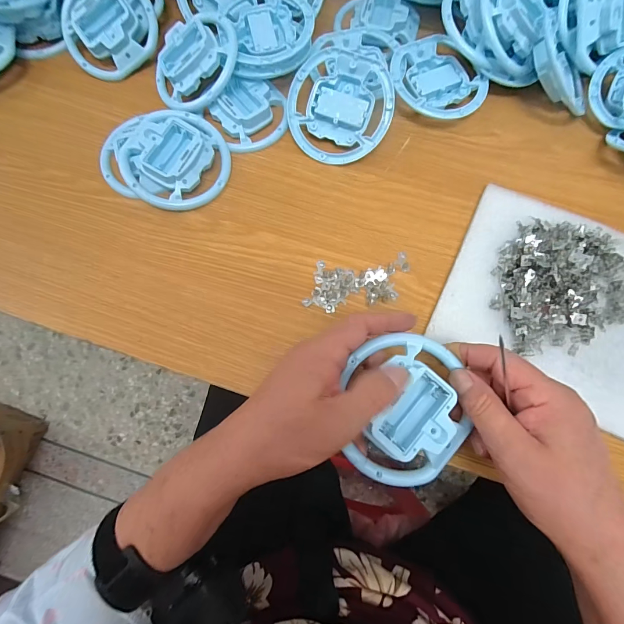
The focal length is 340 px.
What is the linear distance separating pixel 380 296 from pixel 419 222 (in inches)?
3.56

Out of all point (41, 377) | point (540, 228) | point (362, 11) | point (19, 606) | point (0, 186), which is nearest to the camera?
point (19, 606)

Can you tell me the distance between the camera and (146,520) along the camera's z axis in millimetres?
208

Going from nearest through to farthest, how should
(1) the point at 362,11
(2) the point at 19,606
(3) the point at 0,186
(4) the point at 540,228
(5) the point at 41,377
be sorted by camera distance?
(2) the point at 19,606, (4) the point at 540,228, (3) the point at 0,186, (1) the point at 362,11, (5) the point at 41,377

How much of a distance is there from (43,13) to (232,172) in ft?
1.007

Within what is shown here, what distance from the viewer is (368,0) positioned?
402mm

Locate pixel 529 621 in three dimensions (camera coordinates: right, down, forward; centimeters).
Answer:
(23.6, 33.5, 36.8)

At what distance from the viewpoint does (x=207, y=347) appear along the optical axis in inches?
12.00

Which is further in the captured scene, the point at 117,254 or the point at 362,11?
the point at 362,11

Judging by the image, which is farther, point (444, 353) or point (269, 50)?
point (269, 50)

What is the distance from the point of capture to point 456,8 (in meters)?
0.358

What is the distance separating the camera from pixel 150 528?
20.6 cm

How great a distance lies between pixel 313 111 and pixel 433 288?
22.0cm

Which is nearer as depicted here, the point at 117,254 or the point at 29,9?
the point at 117,254

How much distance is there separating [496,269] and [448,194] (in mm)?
95

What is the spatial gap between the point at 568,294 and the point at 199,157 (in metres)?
0.365

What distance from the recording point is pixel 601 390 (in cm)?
28.9

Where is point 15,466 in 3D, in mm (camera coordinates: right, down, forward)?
(-806, 419, 924)

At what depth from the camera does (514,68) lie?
36.1 centimetres

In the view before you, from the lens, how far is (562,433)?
0.196 metres

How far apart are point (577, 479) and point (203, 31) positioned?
480 mm

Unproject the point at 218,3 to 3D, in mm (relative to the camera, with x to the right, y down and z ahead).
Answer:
(-108, -354, 390)

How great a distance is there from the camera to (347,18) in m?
0.410
